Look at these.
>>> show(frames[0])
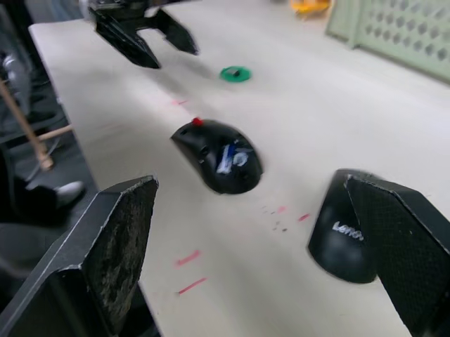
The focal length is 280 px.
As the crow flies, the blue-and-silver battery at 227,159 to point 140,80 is 24.6 centimeters.
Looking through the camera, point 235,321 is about 17.1 centimeters away.
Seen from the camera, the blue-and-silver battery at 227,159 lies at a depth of 24.9 centimeters.
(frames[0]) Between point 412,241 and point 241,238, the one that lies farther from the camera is point 241,238.
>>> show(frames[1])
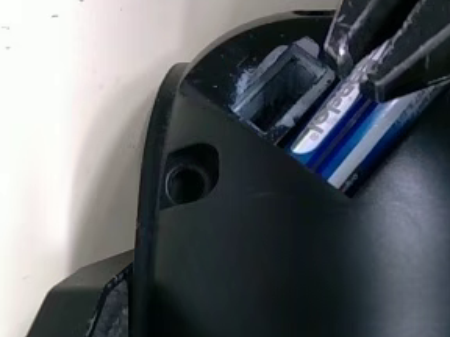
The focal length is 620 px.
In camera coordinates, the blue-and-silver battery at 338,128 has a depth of 8.0 centimeters.
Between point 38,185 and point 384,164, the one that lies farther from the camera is point 38,185.
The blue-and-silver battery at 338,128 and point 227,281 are 2.4 centimeters apart.
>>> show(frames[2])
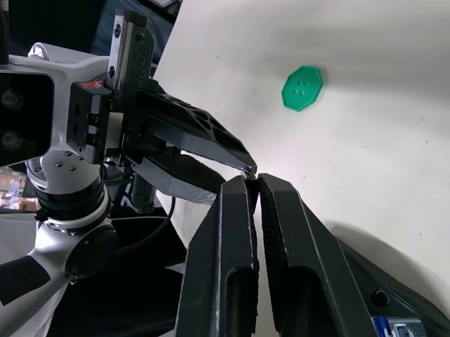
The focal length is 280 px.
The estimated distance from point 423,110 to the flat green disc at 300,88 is 10.8 centimeters.
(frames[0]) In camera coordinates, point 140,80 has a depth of 41.9 centimeters.
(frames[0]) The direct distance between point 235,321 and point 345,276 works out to 8.1 centimeters.
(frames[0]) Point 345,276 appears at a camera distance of 18.7 centimeters.
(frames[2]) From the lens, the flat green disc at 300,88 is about 26.7 centimeters away.
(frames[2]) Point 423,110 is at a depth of 18.6 centimeters.
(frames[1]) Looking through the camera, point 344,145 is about 7.9 centimeters away.
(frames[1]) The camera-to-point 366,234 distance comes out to 7.6 centimeters.
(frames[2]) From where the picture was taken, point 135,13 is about 13.4 centimeters away.
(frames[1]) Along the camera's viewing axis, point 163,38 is 12.1 centimeters out.
